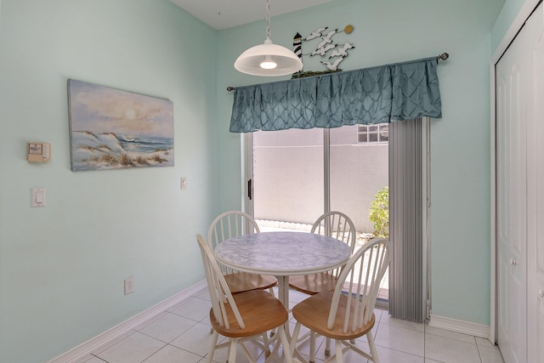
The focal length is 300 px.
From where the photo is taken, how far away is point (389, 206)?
2539 mm

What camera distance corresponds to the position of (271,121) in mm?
2979

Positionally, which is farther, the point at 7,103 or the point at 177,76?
the point at 177,76

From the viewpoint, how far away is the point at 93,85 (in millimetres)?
2098

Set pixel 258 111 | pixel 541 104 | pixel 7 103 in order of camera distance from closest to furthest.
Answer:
pixel 541 104
pixel 7 103
pixel 258 111

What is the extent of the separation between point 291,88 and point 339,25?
686 mm

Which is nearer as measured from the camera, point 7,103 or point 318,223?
point 7,103

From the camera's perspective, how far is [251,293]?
6.36 ft

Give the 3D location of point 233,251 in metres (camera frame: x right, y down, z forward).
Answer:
(-0.24, 0.44, 1.90)

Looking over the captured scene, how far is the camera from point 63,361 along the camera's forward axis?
76.8 inches

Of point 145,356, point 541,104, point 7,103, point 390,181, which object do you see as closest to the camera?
point 541,104

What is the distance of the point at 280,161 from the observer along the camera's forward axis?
330 centimetres

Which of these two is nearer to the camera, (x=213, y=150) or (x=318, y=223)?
(x=318, y=223)

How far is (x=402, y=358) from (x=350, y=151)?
1.71 m

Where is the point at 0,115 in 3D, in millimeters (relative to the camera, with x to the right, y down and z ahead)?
(-1493, -364, 1654)

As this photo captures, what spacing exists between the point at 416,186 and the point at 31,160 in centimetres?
266

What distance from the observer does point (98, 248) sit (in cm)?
218

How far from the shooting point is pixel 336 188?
296 centimetres

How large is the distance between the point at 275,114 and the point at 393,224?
4.85ft

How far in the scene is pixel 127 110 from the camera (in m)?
2.35

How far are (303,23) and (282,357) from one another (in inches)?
111

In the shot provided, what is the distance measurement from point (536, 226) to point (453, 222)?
3.13 feet

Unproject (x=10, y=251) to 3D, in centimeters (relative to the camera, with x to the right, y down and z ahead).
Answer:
(-149, 40, 171)
